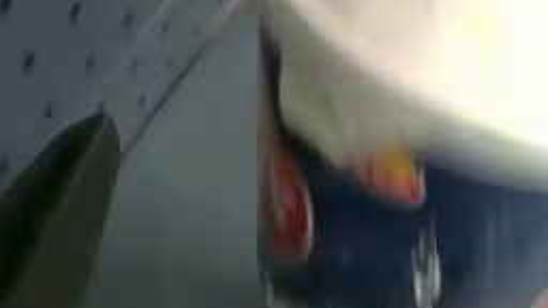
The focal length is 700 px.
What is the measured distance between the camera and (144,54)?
303 mm

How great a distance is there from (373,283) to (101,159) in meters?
0.05

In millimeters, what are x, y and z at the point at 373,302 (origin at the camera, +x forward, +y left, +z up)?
(111, -16, -24)

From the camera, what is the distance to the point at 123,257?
287 mm

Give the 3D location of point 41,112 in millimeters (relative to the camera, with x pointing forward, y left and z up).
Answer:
(250, 79, 14)

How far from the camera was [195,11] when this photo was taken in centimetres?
33.7

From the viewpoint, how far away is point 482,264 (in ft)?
0.32

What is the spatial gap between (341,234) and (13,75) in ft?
0.53

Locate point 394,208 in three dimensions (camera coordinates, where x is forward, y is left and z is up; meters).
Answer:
(0.091, -0.016, -0.007)

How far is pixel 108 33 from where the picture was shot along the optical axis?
271mm

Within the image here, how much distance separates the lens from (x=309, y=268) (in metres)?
0.12

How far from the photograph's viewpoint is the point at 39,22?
23.3 centimetres

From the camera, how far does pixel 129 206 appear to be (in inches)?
11.92

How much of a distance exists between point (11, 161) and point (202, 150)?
9.5cm

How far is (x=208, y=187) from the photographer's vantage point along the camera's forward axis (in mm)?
308
